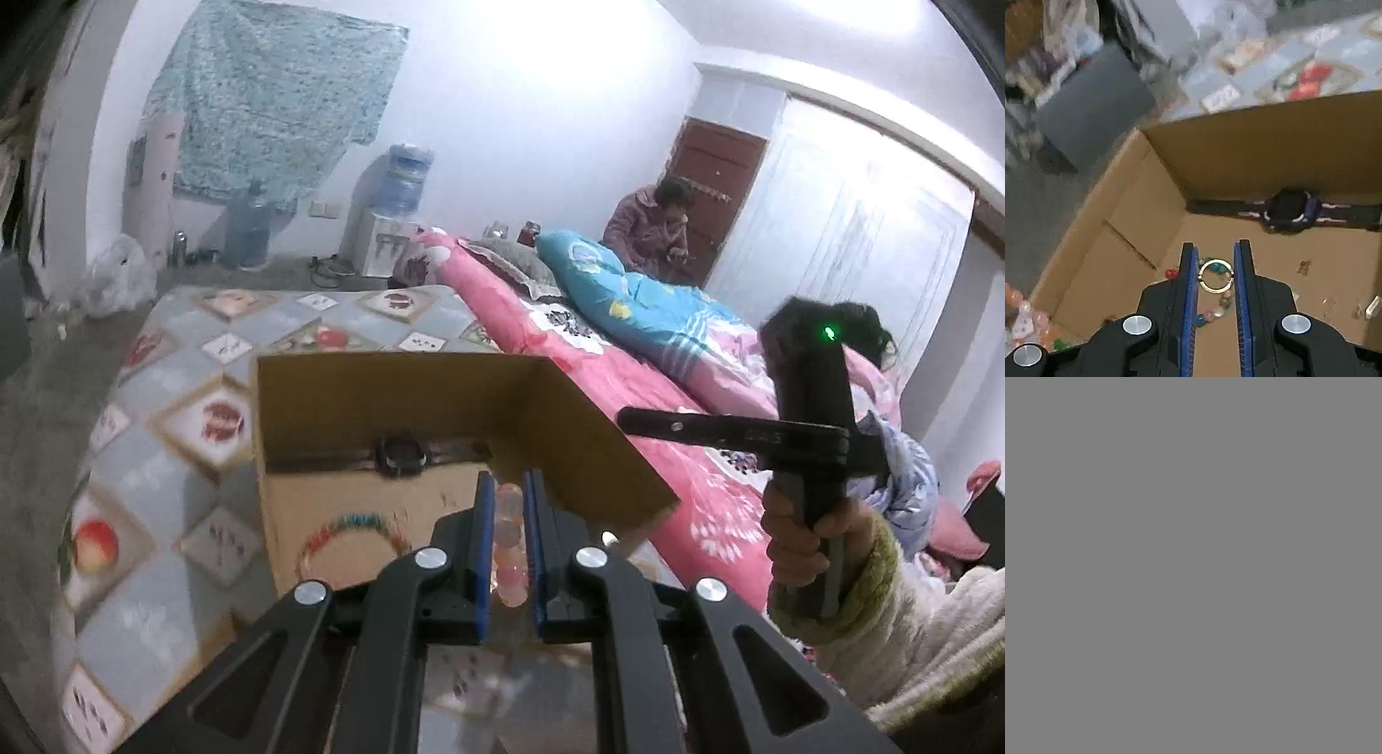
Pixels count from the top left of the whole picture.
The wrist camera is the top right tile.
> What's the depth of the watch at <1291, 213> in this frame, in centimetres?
I'd say 29.2 centimetres.
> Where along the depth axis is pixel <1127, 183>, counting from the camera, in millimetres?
The depth is 344 millimetres.
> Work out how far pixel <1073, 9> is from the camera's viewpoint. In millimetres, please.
Roughly 1757 millimetres.
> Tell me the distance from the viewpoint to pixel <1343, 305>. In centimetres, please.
Around 23.0 centimetres.
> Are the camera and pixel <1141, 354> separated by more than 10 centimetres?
No
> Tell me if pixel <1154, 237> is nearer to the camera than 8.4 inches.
No
